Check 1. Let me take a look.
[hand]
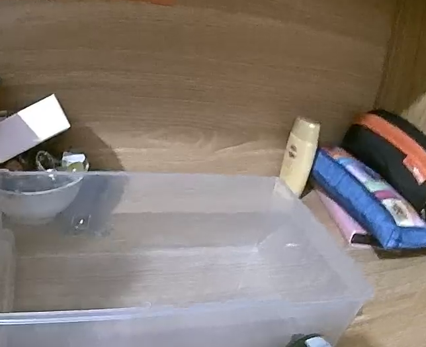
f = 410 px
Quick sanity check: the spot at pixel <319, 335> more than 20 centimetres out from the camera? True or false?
true

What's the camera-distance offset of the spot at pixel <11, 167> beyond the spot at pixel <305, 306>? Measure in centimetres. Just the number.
8.0

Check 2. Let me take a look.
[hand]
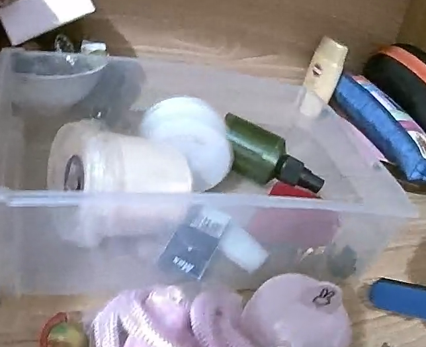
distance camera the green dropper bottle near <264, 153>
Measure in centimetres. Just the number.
30.6

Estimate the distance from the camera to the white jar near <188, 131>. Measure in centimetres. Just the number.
24.9

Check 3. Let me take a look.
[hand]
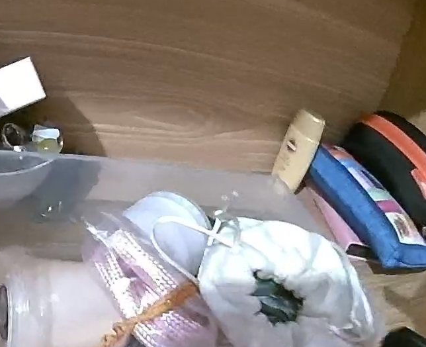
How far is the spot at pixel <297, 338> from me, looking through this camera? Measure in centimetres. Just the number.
16.0

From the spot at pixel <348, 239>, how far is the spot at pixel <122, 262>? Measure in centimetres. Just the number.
30.2

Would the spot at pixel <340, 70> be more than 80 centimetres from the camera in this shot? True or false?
false

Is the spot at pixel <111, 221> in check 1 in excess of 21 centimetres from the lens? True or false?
true

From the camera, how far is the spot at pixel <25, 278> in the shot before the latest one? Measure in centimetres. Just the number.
17.0

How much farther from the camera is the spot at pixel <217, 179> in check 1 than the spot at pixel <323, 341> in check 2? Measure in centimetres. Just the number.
15.9

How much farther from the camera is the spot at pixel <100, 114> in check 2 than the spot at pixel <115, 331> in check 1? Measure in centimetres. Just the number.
10.8

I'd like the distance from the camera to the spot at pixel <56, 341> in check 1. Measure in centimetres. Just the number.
17.5

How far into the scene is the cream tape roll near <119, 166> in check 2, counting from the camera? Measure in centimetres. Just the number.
18.9

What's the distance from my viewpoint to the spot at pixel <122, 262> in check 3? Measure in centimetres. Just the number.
15.9

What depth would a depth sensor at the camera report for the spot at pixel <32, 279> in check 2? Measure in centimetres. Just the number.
17.3

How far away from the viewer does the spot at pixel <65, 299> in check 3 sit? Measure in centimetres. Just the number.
16.6

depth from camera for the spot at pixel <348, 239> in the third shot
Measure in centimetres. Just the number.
40.2

